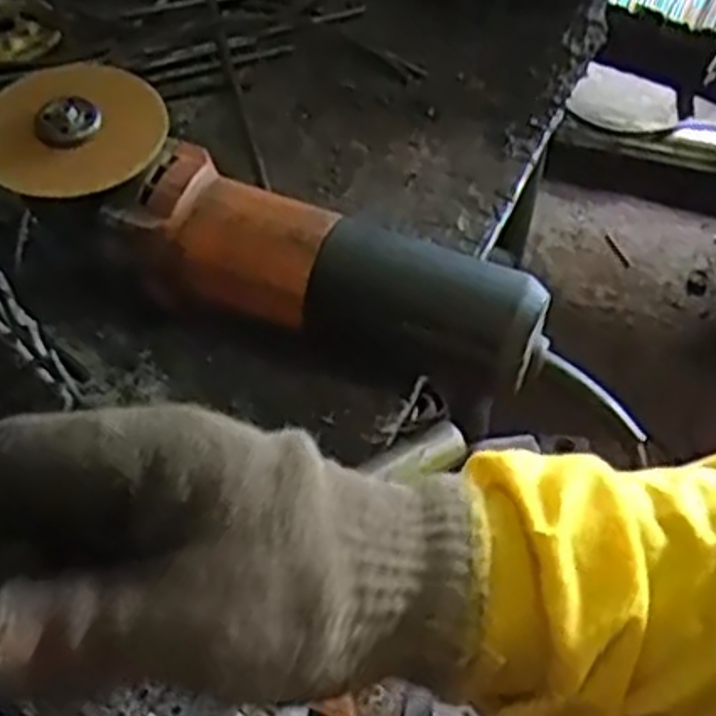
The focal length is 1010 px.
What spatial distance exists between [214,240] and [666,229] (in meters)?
1.399

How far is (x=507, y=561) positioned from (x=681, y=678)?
6.4 cm

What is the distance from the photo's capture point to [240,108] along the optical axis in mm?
612

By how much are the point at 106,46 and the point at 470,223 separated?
0.871 ft

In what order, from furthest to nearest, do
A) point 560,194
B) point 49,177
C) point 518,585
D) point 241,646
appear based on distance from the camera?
point 560,194
point 49,177
point 518,585
point 241,646

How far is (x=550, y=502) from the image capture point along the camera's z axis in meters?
0.280

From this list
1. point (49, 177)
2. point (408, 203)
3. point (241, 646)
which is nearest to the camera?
point (241, 646)

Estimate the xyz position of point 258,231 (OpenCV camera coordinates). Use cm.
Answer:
(-4.6, -5.9, 47.4)

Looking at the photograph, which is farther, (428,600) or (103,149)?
(103,149)

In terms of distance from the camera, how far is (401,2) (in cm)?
69.4

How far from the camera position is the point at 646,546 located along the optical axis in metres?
0.278

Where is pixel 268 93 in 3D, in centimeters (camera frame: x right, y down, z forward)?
(-5.4, -15.9, 61.4)

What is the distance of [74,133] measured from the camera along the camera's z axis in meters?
0.475

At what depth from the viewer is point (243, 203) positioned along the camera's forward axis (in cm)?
48.2

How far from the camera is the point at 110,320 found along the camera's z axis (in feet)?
1.714

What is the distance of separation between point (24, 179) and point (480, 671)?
1.026 feet

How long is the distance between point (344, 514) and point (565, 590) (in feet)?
0.201

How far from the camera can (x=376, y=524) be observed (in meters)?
0.266

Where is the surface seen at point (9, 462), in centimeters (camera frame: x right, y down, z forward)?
(-8.7, 2.6, 25.1)

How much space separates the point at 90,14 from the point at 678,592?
537 millimetres

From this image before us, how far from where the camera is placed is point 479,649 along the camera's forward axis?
26.9 centimetres

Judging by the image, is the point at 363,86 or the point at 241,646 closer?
the point at 241,646

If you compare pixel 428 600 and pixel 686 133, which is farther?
pixel 686 133
